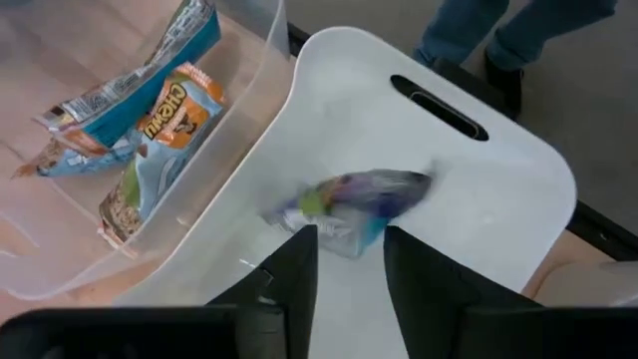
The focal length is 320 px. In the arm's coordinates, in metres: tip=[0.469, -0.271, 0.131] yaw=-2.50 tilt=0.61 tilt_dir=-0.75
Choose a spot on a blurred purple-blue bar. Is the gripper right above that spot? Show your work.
Blurred purple-blue bar: at (354, 203)
Going straight down, the gripper lands at: (357, 251)
Offset right in the picture ~ -0.001 m
Offset up in the picture ~ 0.027 m
Picture right, in the arm's axes = (cos(yaw), sin(yaw)) = (cos(-2.50), sin(-2.50)) = (-0.801, -0.598)
Picture up, in the arm's axes = (-sin(yaw), cos(yaw)) = (0.598, -0.801)
Move = offset right * picture right + offset up * picture up = -0.001 * (-0.801, -0.598) + 0.027 * (0.598, -0.801) = (0.017, -0.021) m
Goal = tip + move = (0.469, -0.271) + (0.017, -0.021) = (0.486, -0.292) m
Distance to move = sqrt(0.017**2 + (-0.021)**2) = 0.027 m
Lined up (within 0.02 m)? 0.027 >= 0.02, so no
